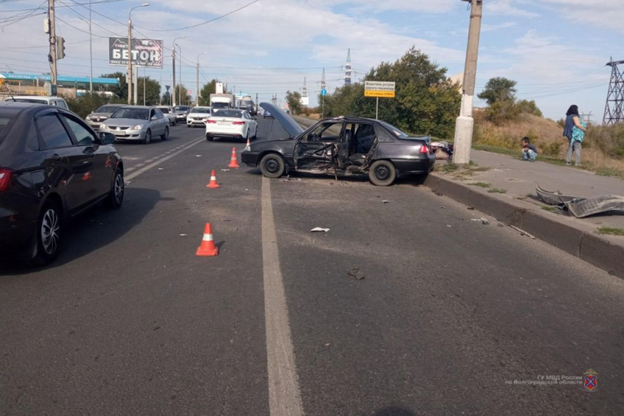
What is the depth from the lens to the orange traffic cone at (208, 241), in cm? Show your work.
Opposite edges: (207, 222), (206, 256)
True span parallel to the image plane ~ 39.4 cm
Span in the image = sqrt((207 - 206)**2 + (256 - 222)**2) = 34 px
Focal length ~ 570 px
Distance = focal length * true span / span in the image = 570 * 39.4 / 34 = 660.5 cm
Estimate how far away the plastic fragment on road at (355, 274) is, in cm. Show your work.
Opposite edges: (349, 269), (364, 278)
True span parallel to the image plane ~ 18.8 cm
Span in the image = sqrt((364 - 349)**2 + (278 - 269)**2) = 17 px
Distance = focal length * true span / span in the image = 570 * 18.8 / 17 = 630.4 cm
